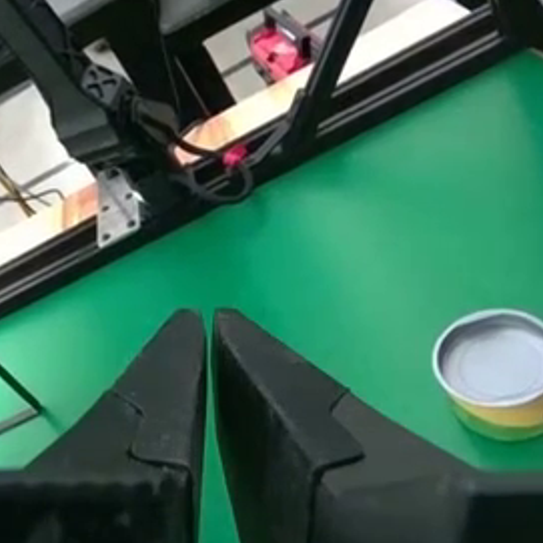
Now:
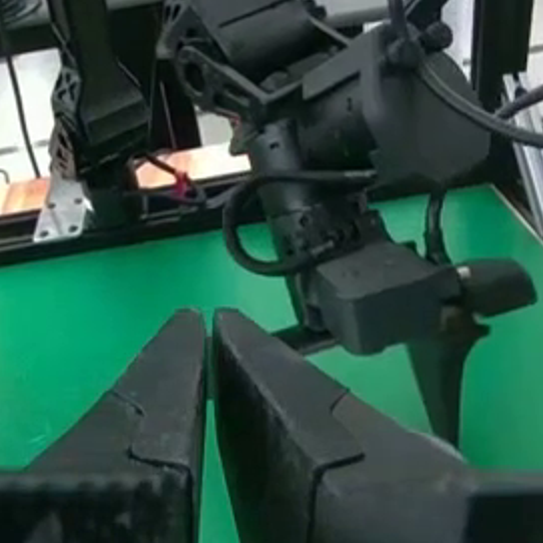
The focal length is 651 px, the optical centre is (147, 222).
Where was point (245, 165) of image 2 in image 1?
[283, 106]
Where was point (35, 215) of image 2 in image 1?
[92, 222]
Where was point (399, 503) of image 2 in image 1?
on the gripper
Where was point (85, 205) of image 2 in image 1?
[135, 198]
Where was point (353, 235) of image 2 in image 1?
moved
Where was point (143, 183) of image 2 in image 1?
[183, 160]
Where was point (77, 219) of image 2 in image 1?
[132, 213]
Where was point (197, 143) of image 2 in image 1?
[230, 101]
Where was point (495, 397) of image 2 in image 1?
out of view
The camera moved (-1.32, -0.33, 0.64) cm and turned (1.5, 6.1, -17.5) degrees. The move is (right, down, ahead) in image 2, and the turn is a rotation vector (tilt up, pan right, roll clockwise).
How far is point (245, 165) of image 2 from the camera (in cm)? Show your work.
Match in image 1: (283, 106)
Lens distortion: small
With the camera's turn undone = (283, 106) rotated by (-1.5, -6.1, 17.5) degrees = (238, 160)
Parallax in x = 238 - 245 = -7 px, too small to triangulate
Depth by eye ≈ 70.7 cm
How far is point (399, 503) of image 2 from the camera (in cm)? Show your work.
Match in image 1: it moves with the camera, so can't triangulate
Depth by eye ≈ 4.3 cm
